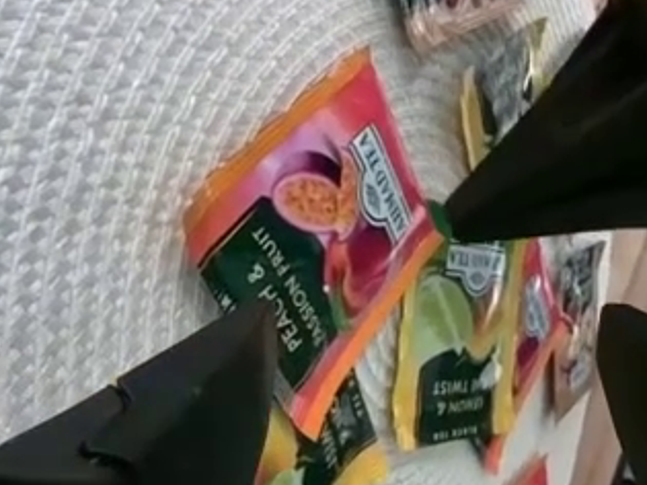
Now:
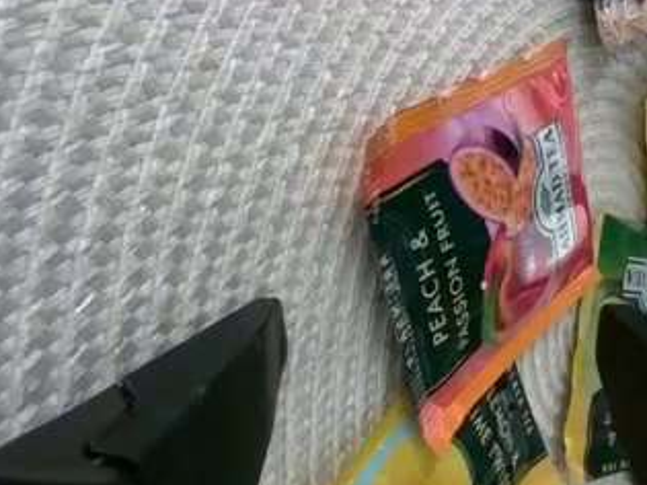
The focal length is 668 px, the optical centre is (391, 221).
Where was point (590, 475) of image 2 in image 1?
[421, 442]
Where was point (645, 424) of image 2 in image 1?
on the gripper
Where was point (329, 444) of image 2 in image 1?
hidden
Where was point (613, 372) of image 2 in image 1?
on the gripper
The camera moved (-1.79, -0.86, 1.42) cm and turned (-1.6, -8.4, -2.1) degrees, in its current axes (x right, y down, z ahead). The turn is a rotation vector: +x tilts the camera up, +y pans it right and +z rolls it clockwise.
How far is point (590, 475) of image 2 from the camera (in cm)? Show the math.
In image 1: (421, 442)
Lens distortion: small
Corrected for the turn = (421, 442) rotated by (1.6, 8.4, 2.1) degrees = (512, 428)
Parallax in x = 512 - 590 = -78 px
Pixels from centre = 512 - 391 = 121 px
Depth = (focal length * move right - pixels from centre * move ahead) / parallax = (668 * (-1.79) - 121 * 1.42) / (-78) = (-1195.72 - 171.82) / (-78) = -1367.54 / (-78) = 17.5 cm
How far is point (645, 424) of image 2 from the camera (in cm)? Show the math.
In image 1: it moves with the camera, so can't triangulate
Depth by eye ≈ 8.9 cm
